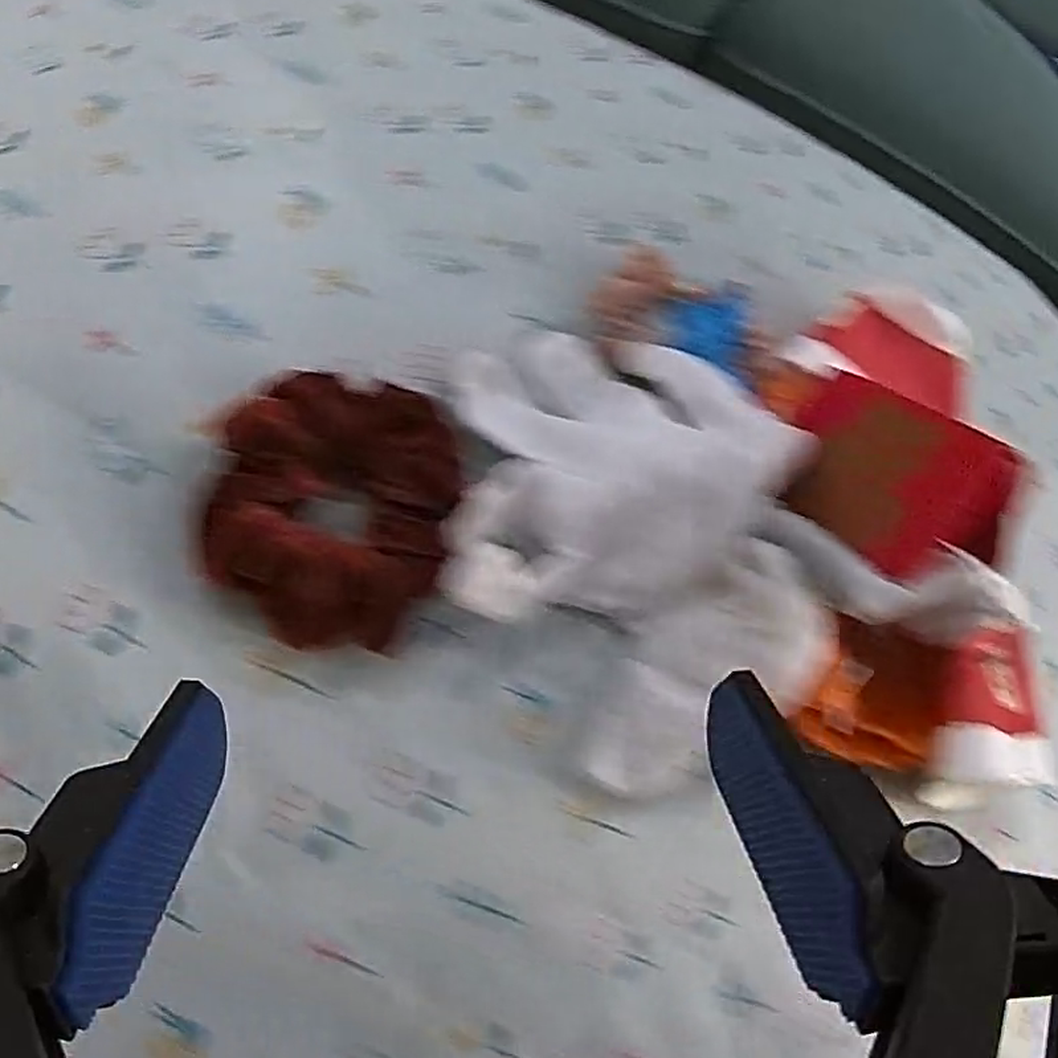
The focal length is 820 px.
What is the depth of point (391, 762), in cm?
21.2
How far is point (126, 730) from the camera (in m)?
0.193
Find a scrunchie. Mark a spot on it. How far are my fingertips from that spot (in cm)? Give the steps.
Where the fingertips would meet: at (458, 678), depth ≈ 13.1 cm
Scrunchie: at (334, 509), depth ≈ 22.6 cm
Ahead = object depth - fingertip depth = 22.6 - 13.1 = 9.5 cm
Right of the fingertips ≈ -3.5 cm
Down from the fingertips ≈ -2.3 cm
Total distance = √(ahead² + right² + down²) = √(9.5² + (-3.5)² + (-2.3)²) = 10.4 cm
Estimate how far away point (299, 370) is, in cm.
25.7
